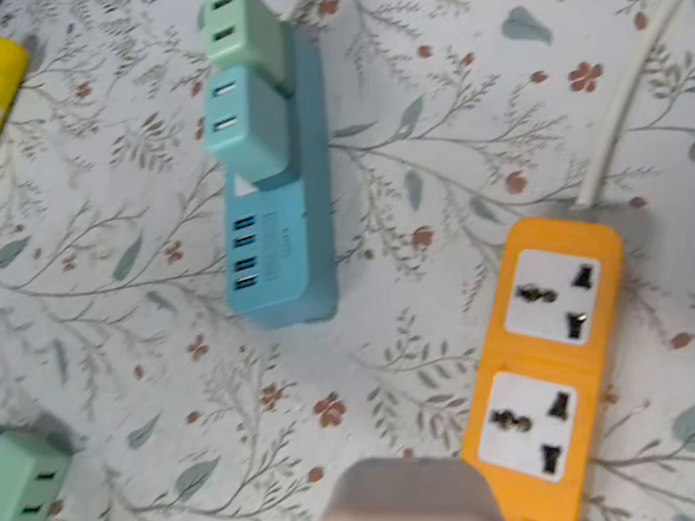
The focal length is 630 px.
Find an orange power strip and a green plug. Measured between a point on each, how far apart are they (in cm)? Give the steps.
Orange power strip: pixel (538, 388), depth ≈ 24.7 cm
Green plug: pixel (240, 27), depth ≈ 30.1 cm
Gap across the image ≈ 20.2 cm
Depth gap = 30.1 - 24.7 = 5.4 cm
Distance = √(gap across the image² + depth gap²) = √(20.2² + 5.4²) = 20.9 cm
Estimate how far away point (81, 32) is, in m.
0.478
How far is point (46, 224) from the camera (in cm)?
43.1
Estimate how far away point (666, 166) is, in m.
0.284
